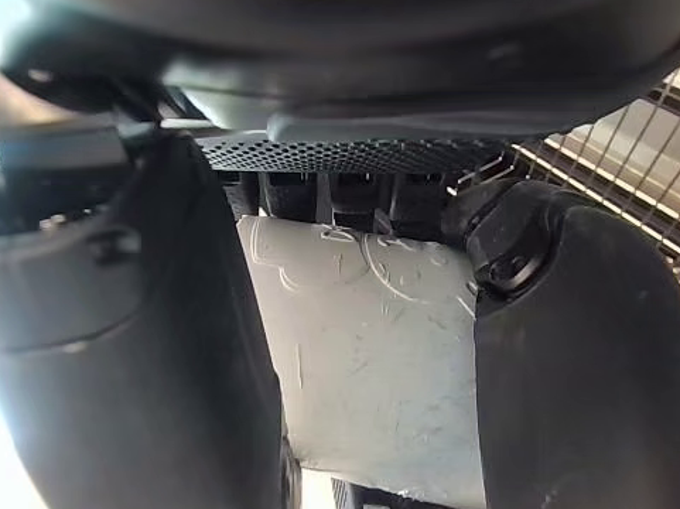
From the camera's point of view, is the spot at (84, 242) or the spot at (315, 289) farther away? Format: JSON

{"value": "spot at (315, 289)"}

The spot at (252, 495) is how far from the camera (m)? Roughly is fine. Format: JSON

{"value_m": 0.07}

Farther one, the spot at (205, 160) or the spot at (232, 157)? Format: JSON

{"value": "spot at (232, 157)"}

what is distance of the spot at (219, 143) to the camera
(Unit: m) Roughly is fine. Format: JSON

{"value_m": 0.08}

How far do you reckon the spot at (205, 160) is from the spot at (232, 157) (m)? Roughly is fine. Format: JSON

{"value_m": 0.02}

